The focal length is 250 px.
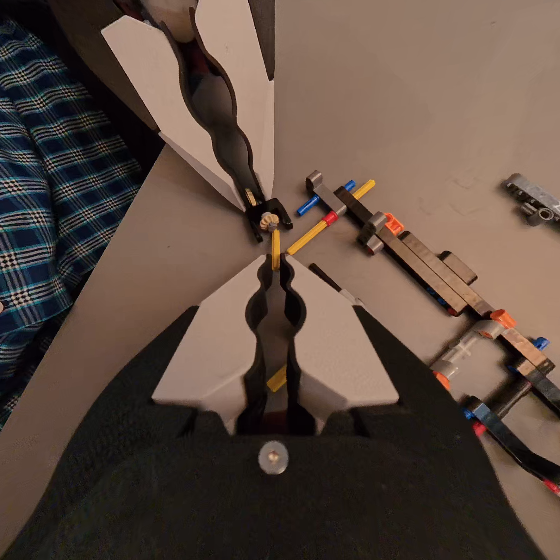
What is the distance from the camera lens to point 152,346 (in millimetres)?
77

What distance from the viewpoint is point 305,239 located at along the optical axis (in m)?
0.159

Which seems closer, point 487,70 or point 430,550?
point 430,550

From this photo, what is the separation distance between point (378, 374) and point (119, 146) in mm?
260

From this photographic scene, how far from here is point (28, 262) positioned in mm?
137

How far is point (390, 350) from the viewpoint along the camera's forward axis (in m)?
0.078

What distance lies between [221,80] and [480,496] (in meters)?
0.257

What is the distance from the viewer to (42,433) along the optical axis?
0.154 m

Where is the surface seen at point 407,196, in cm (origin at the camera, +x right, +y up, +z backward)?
(8.3, 5.4, -16.6)

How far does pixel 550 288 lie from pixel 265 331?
166mm

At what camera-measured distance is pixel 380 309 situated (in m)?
0.153

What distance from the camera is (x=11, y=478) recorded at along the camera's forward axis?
14.9cm

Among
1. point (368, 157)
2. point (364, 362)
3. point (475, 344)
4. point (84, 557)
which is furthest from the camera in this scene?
point (368, 157)

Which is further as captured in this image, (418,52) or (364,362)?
(418,52)

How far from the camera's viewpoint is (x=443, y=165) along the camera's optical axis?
6.62 inches

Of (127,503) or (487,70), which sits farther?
(487,70)

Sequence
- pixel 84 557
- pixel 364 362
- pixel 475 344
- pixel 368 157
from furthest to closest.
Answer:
pixel 368 157, pixel 475 344, pixel 364 362, pixel 84 557

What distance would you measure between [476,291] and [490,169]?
8.1 cm

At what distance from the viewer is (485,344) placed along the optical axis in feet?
0.474

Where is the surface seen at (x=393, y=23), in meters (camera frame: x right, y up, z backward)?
(0.085, 0.193, -0.194)

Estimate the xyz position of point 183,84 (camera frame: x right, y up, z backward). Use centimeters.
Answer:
(-4.6, 9.3, -12.2)

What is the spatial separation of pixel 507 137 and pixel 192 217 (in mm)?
215
